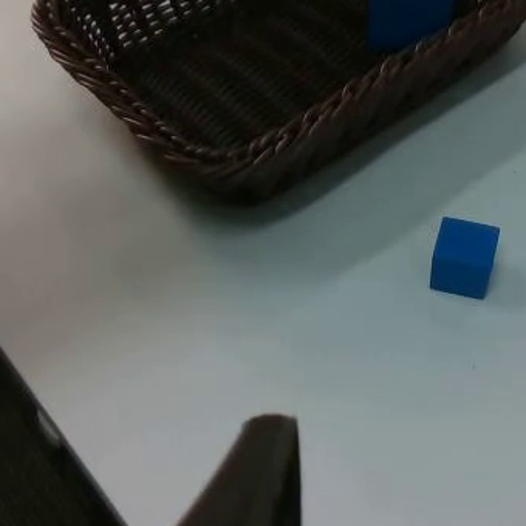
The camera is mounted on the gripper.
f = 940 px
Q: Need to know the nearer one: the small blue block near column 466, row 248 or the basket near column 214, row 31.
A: small blue block
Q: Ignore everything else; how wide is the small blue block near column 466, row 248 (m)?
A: 0.029
